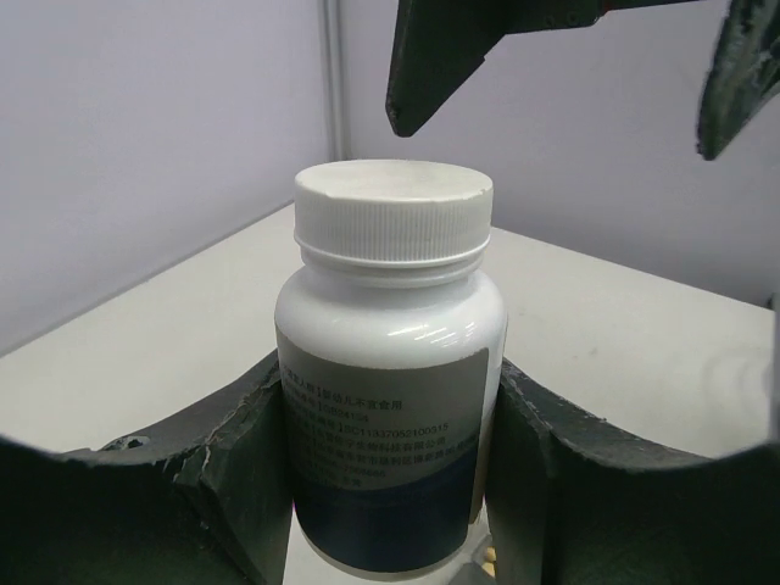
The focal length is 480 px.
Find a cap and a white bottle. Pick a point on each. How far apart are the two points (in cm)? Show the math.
Cap: pixel (380, 213), depth ~ 7.8 cm
White bottle: pixel (391, 322), depth ~ 8.5 cm
Gap in the image plane ~ 1.8 cm
Depth gap = 8.5 - 7.8 = 0.7 cm
Total distance = sqrt(gap in the image plane**2 + depth gap**2) = sqrt(1.8**2 + 0.7**2) = 1.9 cm
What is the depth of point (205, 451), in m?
0.070
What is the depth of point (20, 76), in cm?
47.2
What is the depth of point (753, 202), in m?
0.596
